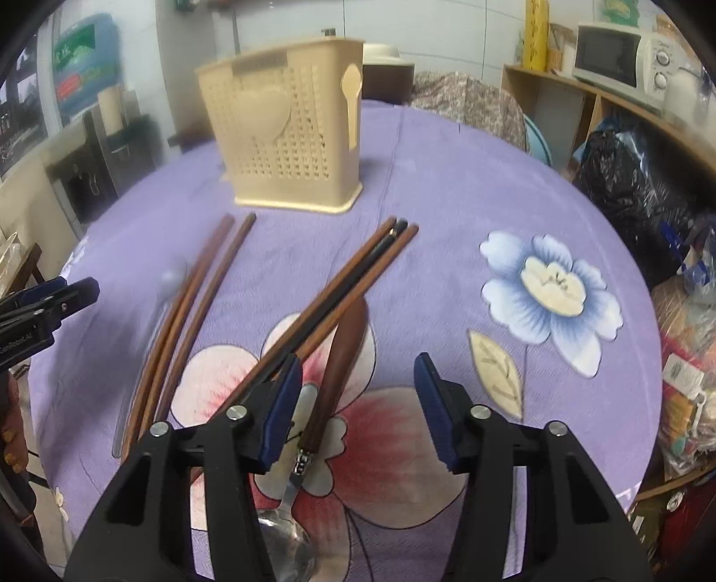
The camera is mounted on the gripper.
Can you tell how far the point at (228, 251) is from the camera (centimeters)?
around 21.2 centimeters
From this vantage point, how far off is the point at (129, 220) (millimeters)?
around 273 millimeters
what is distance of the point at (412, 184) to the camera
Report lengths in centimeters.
around 27.5 centimeters
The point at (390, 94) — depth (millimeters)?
around 610 millimeters
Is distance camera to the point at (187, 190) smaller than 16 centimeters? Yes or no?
no
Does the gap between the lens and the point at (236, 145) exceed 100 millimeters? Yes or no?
yes
